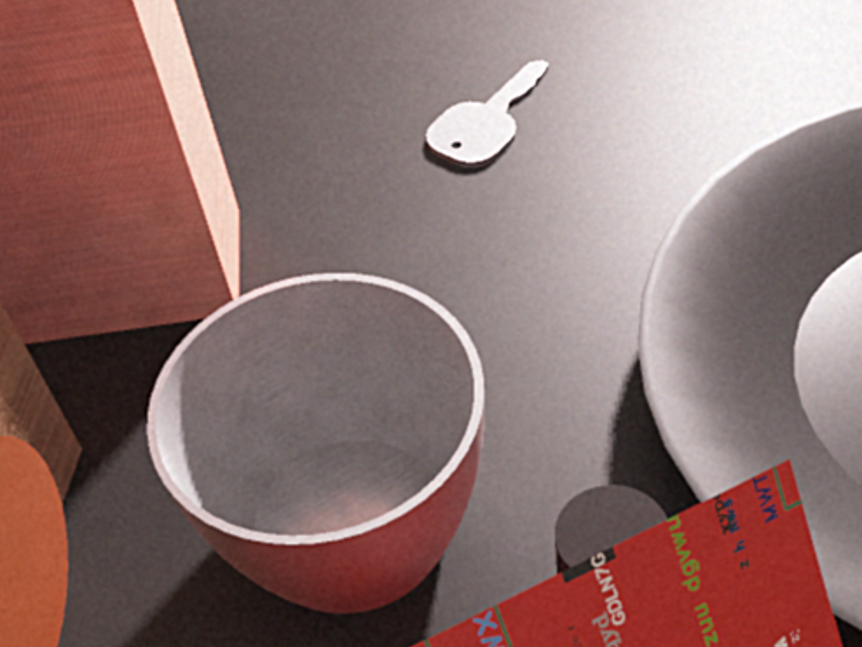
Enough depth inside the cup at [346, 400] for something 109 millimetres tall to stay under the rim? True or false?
False
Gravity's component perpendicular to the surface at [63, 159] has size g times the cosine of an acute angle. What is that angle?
About 90°
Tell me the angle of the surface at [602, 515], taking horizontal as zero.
About 0°
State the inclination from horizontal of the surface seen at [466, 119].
About 0°
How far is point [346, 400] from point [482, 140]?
About 122 millimetres
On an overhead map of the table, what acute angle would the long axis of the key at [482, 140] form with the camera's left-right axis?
About 52°
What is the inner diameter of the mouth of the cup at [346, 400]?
About 74 millimetres
